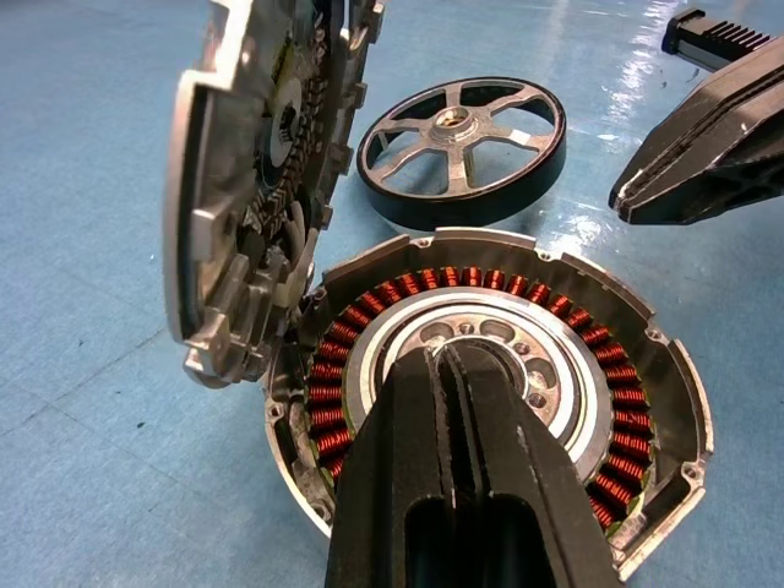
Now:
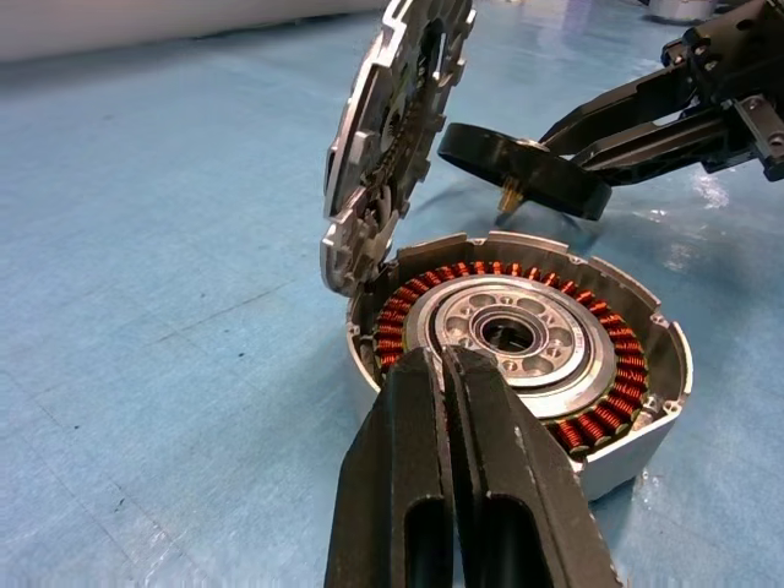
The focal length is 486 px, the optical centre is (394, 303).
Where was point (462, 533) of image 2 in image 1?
on the gripper
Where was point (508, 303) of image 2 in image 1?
[470, 332]
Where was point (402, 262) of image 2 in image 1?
[331, 288]
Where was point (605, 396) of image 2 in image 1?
[606, 455]
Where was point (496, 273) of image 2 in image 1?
[451, 286]
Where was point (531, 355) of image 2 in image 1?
hidden
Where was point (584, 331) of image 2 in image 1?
[568, 359]
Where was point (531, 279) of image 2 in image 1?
[493, 289]
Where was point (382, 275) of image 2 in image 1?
[307, 312]
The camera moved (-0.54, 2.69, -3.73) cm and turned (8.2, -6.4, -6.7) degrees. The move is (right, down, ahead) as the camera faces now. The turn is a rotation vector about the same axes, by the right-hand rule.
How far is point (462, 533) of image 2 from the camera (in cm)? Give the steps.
Match in image 1: it moves with the camera, so can't triangulate
Estimated depth: about 6.8 cm
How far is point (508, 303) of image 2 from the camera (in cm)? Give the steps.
Match in image 1: (470, 332)
Lens distortion: small
Corrected for the turn = (470, 332) rotated by (-8.2, 6.4, 6.7) degrees = (521, 417)
Shift in y = 417 - 303 = 114 px
Pixels from centre = 417 - 303 = 114 px
Depth = (focal length * move down - pixels from centre * move ahead) / shift = (486 * 2.69 - 114 * (-3.73)) / 114 = (1307.34 - (-425.22)) / 114 = 1732.56 / 114 = 15.2 cm
